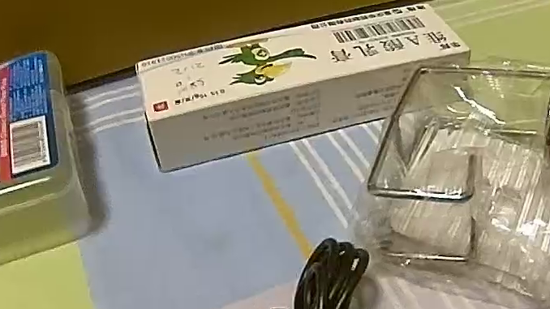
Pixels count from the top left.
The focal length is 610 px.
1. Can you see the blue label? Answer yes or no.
Yes.
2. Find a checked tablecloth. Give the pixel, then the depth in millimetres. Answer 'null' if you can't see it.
(183,278), 187 mm
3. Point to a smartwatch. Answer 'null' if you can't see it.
null
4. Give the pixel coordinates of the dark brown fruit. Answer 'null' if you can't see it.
null
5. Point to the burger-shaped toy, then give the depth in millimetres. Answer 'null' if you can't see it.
null
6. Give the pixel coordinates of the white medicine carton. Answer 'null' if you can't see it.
(297,92)
